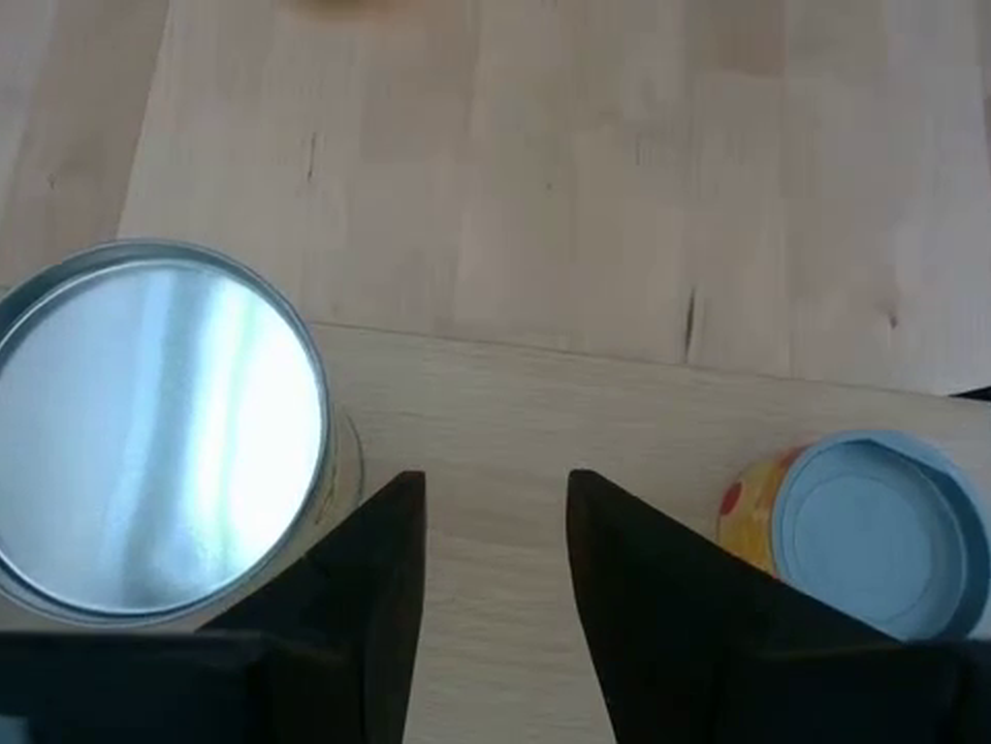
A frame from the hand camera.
Taking the blue-lidded can at (872,532) as reference, does the silvery-topped can at (137,455) lie to the right or left of it in the picture?
=> Left.
Does moving the silvery-topped can at (137,455) to where the blue-lidded can at (872,532) is mean moving it farther from the camera or closer to the camera?
=> Farther.
